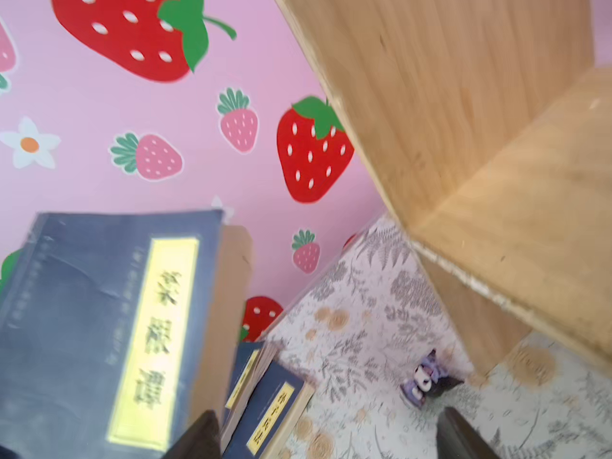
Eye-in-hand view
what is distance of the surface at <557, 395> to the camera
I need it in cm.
28.6

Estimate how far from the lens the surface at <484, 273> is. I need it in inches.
7.0

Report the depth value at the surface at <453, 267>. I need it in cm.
19.8

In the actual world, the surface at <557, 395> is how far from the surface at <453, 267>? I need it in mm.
213

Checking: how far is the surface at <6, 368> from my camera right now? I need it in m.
0.172

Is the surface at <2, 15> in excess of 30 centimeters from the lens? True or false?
True.

